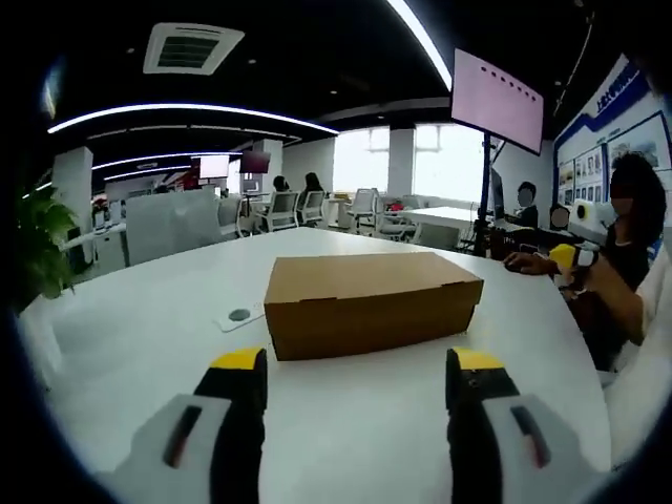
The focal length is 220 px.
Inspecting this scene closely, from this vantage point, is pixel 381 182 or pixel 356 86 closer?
pixel 356 86

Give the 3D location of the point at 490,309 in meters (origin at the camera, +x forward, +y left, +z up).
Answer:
(0.378, -0.281, -0.111)

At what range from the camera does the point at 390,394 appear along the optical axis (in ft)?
0.69

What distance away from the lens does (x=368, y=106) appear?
4.03m

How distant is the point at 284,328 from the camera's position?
9.18 inches

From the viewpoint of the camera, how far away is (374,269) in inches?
12.75

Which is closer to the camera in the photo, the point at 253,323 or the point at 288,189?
the point at 253,323

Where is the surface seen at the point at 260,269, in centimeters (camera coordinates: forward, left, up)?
(55.2, 24.4, -3.8)

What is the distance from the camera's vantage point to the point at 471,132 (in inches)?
149.90

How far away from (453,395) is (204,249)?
2.925 ft

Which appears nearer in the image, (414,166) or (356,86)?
(356,86)

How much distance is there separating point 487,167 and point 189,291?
3.969 ft

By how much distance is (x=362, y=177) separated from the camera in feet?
18.06

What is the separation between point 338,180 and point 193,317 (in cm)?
598.5

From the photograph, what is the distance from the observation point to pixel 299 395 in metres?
0.20

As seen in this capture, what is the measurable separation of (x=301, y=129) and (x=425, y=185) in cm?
355.6

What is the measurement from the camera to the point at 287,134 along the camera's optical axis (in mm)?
5312
